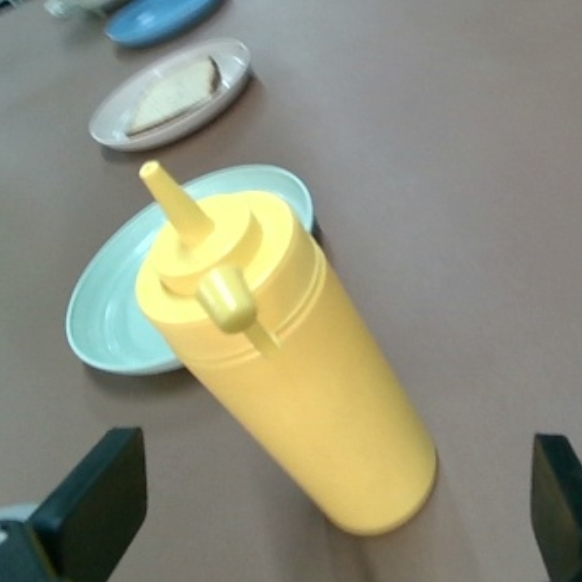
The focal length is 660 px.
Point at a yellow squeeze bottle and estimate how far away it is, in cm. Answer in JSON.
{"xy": [239, 290], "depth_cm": 20.4}
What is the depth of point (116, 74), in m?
0.934
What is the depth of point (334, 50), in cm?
72.7
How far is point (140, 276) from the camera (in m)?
0.223
